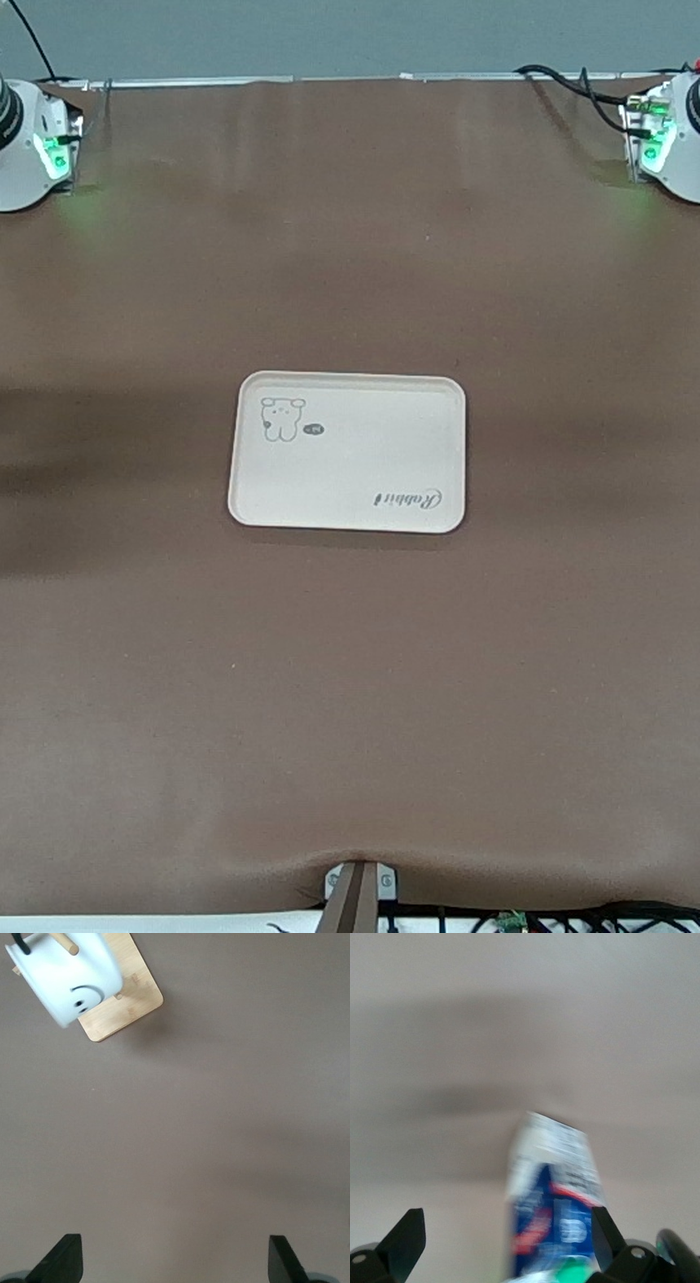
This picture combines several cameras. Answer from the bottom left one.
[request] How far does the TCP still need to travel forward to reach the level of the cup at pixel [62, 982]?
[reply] 6.7 inches.
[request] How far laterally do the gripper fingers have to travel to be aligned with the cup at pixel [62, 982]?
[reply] Left 4.9 inches.
